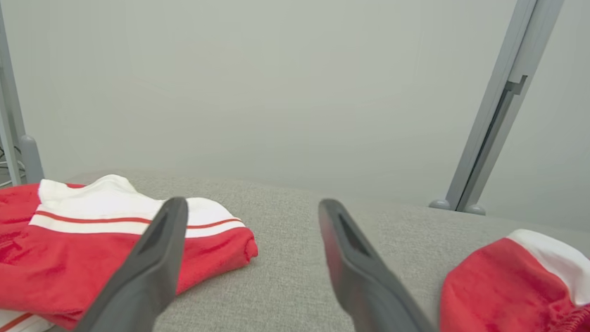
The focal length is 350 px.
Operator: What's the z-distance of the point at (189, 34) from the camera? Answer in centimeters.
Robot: 66.1 cm
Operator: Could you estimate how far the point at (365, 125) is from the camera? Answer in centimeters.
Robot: 69.7 cm
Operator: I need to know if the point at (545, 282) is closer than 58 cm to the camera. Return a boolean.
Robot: true
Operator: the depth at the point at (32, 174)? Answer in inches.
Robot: 32.3 in
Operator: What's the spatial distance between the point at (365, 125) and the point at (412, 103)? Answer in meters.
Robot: 0.092 m
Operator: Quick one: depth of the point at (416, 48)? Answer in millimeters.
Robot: 637 mm
